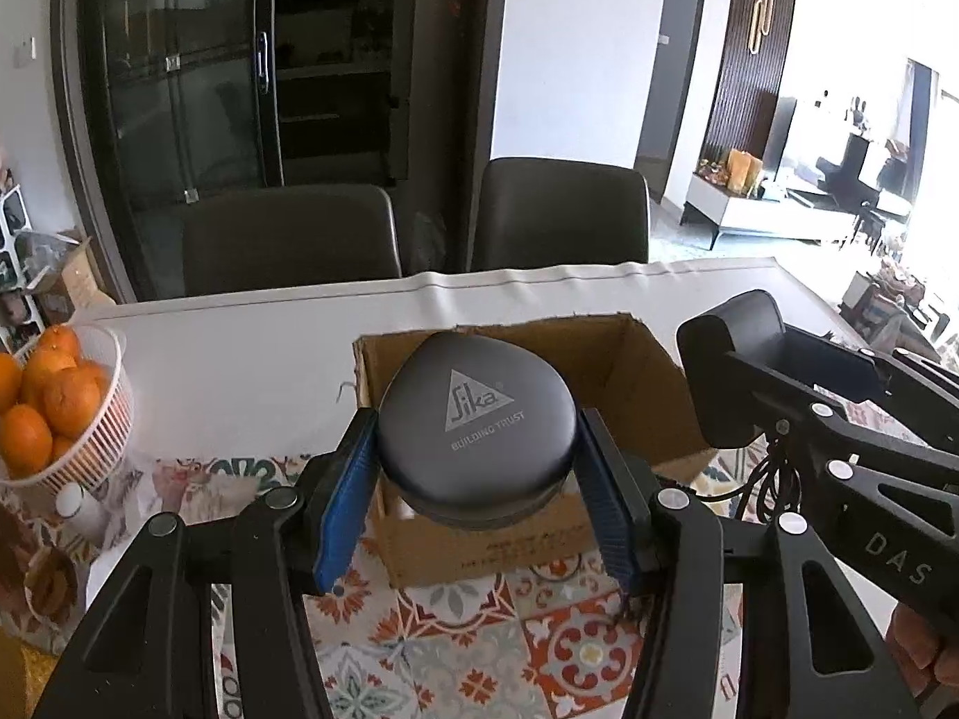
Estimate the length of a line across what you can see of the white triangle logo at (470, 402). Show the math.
True size ≈ 1.3 cm
Opposite edges: (448, 400), (501, 407)
Size in pixels = sqrt((501 - 448)^2 + (407 - 400)^2) = 53 px
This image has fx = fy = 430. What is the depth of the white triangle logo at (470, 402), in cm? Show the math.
Depth = focal length * true size / size in pixels = 430 * 1.3 / 53 = 10.5 cm
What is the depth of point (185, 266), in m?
0.587
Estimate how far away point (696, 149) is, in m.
2.478
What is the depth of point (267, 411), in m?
0.419
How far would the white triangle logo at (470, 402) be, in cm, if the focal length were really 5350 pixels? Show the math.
Depth = focal length * true size / size in pixels = 5350 * 1.3 / 53 = 131.2 cm
